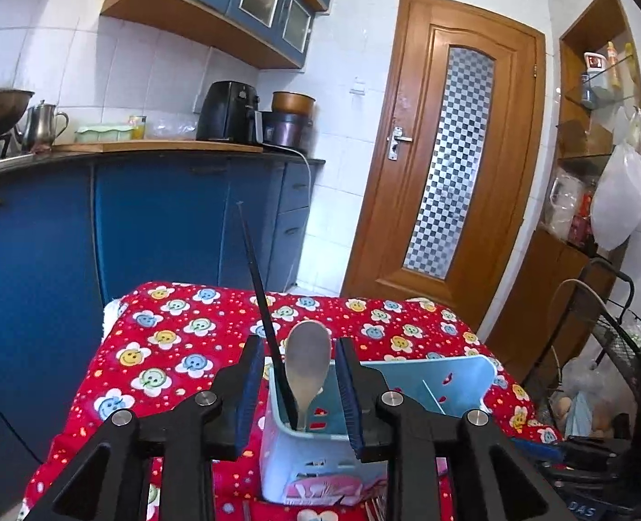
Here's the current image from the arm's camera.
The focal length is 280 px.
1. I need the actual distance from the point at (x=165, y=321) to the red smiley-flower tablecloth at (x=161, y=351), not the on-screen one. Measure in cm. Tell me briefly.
Approximately 6.2 cm.
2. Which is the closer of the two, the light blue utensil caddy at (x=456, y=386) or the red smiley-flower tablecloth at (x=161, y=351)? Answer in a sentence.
The light blue utensil caddy is nearer.
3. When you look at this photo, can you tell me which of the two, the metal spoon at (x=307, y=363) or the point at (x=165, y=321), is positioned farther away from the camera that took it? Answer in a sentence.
The point at (x=165, y=321) lies farther out.
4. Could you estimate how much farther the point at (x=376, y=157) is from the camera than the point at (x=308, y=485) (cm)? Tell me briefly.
Roughly 127.4 cm.
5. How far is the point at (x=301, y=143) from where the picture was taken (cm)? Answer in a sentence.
That's 137.5 cm.
